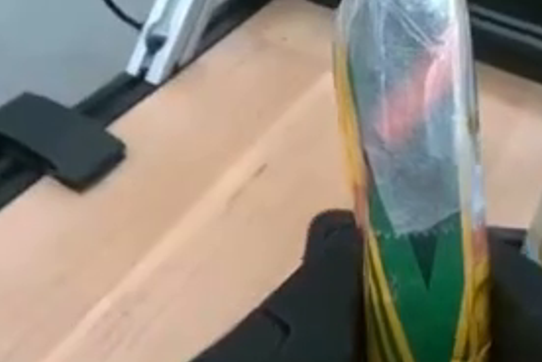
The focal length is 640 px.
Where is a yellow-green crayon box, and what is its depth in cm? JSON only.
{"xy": [417, 162], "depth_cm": 8.1}
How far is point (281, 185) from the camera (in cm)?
25.9
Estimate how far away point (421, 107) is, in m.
0.08
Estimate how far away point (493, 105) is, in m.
0.31
